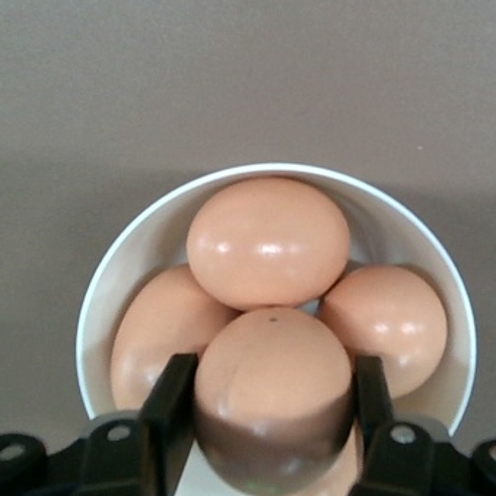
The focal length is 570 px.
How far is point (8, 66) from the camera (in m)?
0.195
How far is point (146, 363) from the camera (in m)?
0.161
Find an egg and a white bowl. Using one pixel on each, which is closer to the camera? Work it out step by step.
Egg: at (269, 244), depth ≈ 16.1 cm
White bowl: at (388, 237), depth ≈ 18.8 cm
Comparison: 16.1 < 18.8
Answer: egg
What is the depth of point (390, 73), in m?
0.201
